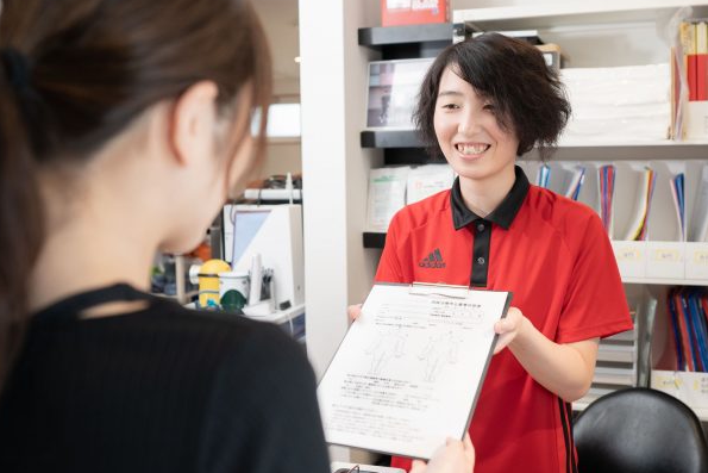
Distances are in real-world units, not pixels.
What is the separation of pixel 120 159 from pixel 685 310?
2.38 m

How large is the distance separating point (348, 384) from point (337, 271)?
5.01 feet

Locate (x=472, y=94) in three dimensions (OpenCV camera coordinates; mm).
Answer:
(279, -332, 1596)

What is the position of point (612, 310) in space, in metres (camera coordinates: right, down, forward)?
(0.57, 0.16, 1.49)

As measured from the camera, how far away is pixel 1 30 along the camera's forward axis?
573mm

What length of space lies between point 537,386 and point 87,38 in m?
1.22

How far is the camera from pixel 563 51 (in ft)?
9.06

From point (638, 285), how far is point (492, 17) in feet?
4.03

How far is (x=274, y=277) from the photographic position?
3.19 meters

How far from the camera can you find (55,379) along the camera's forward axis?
1.71ft

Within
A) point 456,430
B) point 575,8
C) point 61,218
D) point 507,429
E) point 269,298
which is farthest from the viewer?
point 269,298

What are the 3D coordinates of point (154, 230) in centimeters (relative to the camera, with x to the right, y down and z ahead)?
(-18, -1, 61)

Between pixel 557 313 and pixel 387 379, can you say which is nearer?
pixel 387 379

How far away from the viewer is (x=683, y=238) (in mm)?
2404

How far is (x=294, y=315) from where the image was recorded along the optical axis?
10.2ft

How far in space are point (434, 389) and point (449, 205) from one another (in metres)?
0.65

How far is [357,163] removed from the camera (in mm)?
2798

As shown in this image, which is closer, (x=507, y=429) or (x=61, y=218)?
(x=61, y=218)

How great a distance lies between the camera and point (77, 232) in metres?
0.56

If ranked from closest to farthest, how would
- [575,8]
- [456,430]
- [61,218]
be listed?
[61,218] < [456,430] < [575,8]

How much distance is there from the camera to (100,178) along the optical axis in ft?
1.84

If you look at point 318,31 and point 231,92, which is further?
point 318,31

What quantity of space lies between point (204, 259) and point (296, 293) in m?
1.71
